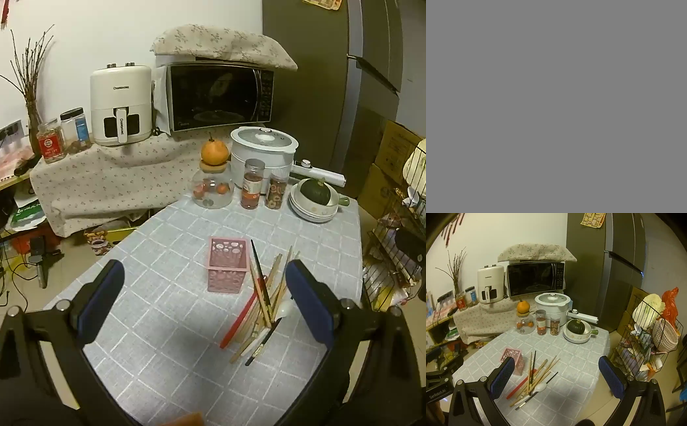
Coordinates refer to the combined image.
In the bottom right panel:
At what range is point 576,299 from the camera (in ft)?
3.279

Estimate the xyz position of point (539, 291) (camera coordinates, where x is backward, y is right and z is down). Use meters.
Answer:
(-0.755, -0.139, -0.291)

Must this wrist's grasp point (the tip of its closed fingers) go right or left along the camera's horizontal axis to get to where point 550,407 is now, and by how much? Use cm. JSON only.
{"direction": "left", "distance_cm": 2.6}

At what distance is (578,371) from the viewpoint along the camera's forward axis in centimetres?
42.7

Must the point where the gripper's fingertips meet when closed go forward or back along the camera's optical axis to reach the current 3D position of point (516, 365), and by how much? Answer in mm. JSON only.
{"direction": "forward", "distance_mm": 206}

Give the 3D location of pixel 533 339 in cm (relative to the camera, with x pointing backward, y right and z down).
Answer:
(-58.4, -14.2, 6.8)

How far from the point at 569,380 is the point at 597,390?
34.4 centimetres

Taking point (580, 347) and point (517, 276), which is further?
point (517, 276)

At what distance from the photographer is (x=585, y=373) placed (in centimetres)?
41.9

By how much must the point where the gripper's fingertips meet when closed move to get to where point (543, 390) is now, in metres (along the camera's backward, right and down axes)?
(-0.217, -0.058, 0.209)

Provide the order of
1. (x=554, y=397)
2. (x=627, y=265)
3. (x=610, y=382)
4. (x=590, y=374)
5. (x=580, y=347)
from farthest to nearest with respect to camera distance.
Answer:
(x=627, y=265) → (x=580, y=347) → (x=590, y=374) → (x=554, y=397) → (x=610, y=382)

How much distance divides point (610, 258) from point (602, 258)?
0.272 ft

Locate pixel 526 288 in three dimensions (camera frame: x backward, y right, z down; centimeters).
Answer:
(-69.0, -23.3, -29.6)

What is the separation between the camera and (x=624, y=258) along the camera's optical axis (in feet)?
1.733

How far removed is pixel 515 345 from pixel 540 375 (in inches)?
9.65

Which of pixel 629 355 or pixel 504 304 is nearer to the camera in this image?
pixel 629 355

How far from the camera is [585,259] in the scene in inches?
27.96

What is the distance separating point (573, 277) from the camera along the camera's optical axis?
93.4cm

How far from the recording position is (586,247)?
2.080 ft

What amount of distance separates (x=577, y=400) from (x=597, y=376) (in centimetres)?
14.9

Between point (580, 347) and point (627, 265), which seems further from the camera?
point (627, 265)

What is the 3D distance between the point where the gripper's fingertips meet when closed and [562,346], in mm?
426

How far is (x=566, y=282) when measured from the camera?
1054 millimetres

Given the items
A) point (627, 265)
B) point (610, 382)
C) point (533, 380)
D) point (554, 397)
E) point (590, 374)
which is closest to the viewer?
point (610, 382)

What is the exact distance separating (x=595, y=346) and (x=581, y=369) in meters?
0.182

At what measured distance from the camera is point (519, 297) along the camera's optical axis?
2.428 ft

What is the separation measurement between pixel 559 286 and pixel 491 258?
29.18 inches
